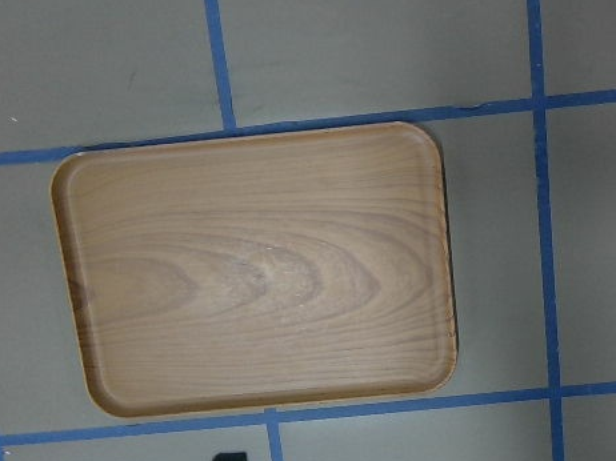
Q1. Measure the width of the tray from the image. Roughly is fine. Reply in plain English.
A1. Side to side, the width of the tray is about 313 millimetres.

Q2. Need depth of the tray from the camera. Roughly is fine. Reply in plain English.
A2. The tray lies at roughly 505 millimetres from the camera.

